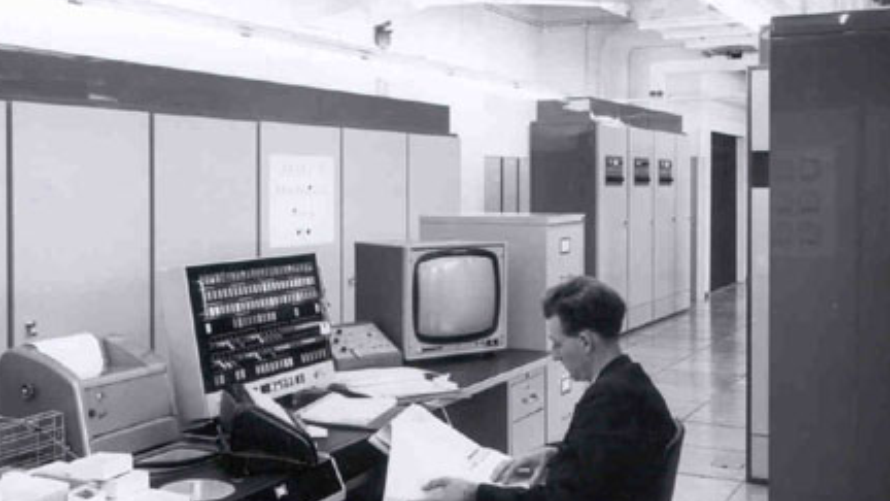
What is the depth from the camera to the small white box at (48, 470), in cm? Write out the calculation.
Opposite edges: (30, 469), (71, 478)
Real size across the view ≈ 8.8 cm
Size in the image = √((71 − 30)² + (478 − 469)²) = 42 px
Focal length ≈ 1070 px
Depth = focal length × real size / size in the image = 1070 × 8.8 / 42 = 224.2 cm
